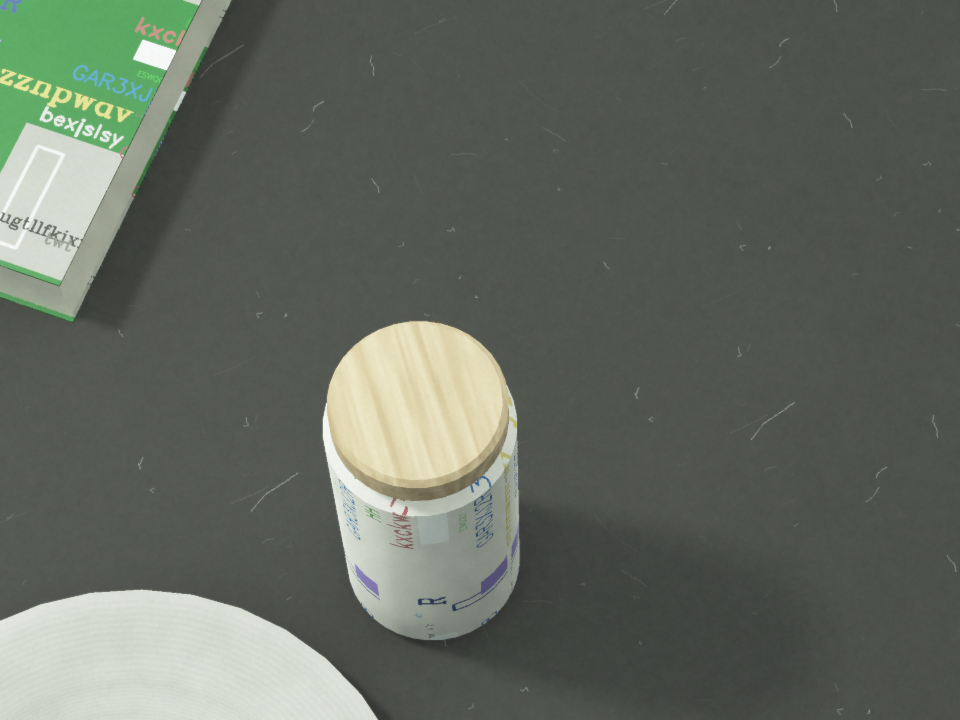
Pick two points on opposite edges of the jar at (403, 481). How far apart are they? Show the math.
Physical span ≈ 6.2 cm
Opposite edges: (332, 483), (517, 478)
Span in the image = √((517 − 332)² + (483 − 478)²) = 185 px
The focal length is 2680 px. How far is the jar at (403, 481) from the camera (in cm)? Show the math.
Depth = focal length × physical span ÷ span in the image = 2680 × 6.2 ÷ 185 = 89.8 cm
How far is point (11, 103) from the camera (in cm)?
104.9
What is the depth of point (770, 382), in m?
1.029
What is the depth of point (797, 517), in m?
1.006
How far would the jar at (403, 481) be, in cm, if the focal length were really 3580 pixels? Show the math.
Depth = focal length × physical span ÷ span in the image = 3580 × 6.2 ÷ 185 = 120.0 cm
